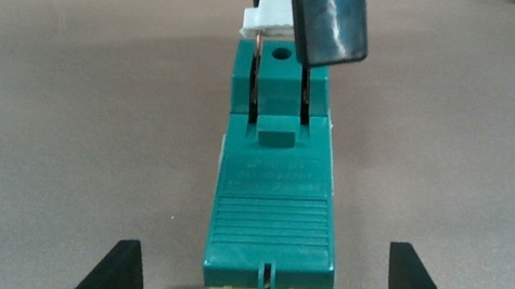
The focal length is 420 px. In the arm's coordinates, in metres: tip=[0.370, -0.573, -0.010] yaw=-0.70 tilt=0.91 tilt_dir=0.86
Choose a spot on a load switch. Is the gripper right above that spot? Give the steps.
Load switch: at (271, 191)
Where the gripper would land: (265, 266)
Gap right in the image ≈ 0.003 m
Gap up in the image ≈ 0.012 m
Image right, in the arm's axes = (cos(yaw), sin(yaw)) = (cos(-0.70), sin(-0.70)) = (0.765, -0.644)
Image up, in the arm's axes = (-sin(yaw), cos(yaw)) = (0.644, 0.765)
Move = gap right × image right + gap up × image up = 0.003 × (0.765, -0.644) + 0.012 × (0.644, 0.765) = (0.010, 0.007) m
New position = tip + move = (0.370, -0.573) + (0.010, 0.007) = (0.380, -0.566) m
Length of the move = √(0.010² + 0.007²) = 0.012 m
Lined up (within 0.02 m)? 0.012 < 0.02, so yes
